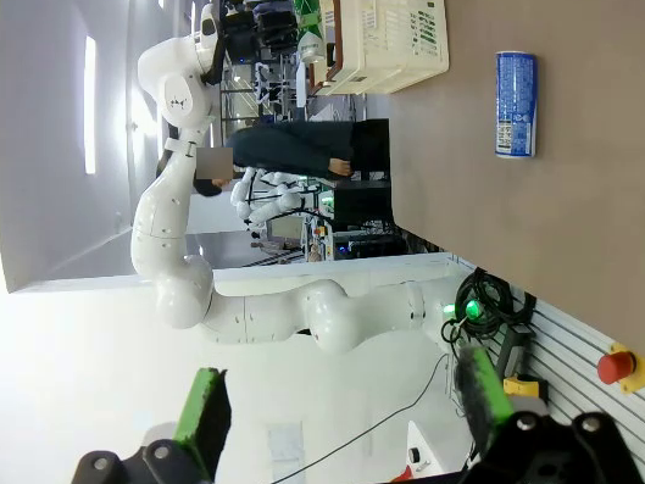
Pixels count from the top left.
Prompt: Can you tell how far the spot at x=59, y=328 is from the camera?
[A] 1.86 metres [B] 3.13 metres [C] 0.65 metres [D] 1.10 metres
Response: A

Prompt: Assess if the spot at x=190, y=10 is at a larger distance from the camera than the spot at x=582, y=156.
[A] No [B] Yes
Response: B

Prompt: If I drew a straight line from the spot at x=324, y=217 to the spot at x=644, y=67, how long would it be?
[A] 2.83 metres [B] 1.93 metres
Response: A

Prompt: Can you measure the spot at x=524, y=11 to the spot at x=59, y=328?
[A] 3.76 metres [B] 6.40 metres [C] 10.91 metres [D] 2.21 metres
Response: D

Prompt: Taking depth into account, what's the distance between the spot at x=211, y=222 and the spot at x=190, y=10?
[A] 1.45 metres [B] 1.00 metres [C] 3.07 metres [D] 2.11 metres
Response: C

